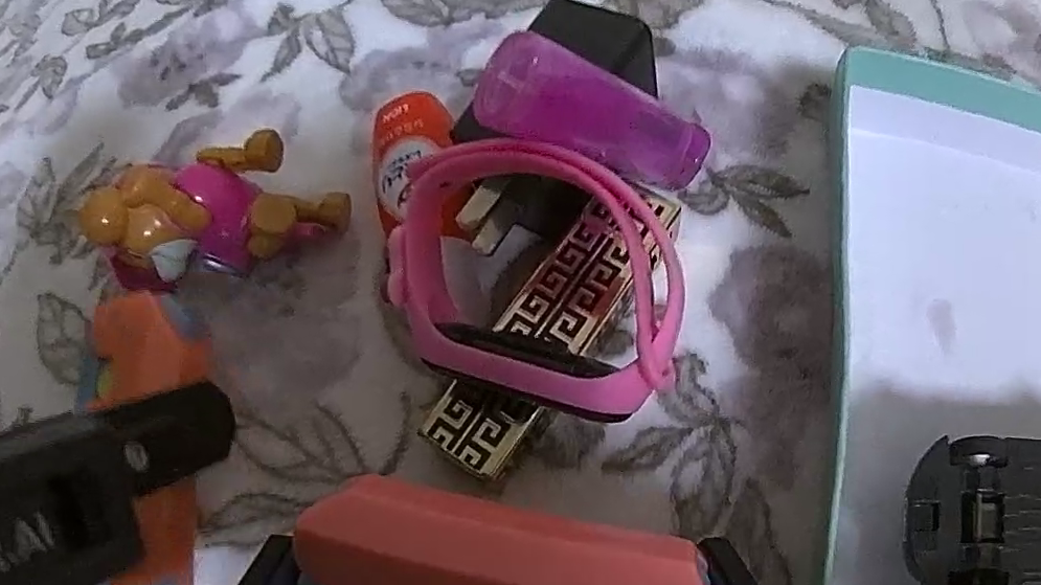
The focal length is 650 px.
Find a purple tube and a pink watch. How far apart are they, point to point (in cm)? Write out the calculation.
Purple tube: at (540, 91), depth ≈ 10.7 cm
Pink watch: at (528, 365), depth ≈ 12.0 cm
Gap across the image ≈ 4.9 cm
Depth gap = 12.0 − 10.7 = 1.3 cm
Straight-line distance = √(gap across the image² + depth gap²) = √(4.9² + 1.3²) = 5.1 cm
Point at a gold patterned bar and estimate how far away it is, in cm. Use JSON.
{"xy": [574, 294], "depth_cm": 14.4}
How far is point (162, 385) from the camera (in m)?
0.130
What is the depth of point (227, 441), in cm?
13.5
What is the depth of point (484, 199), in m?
0.149
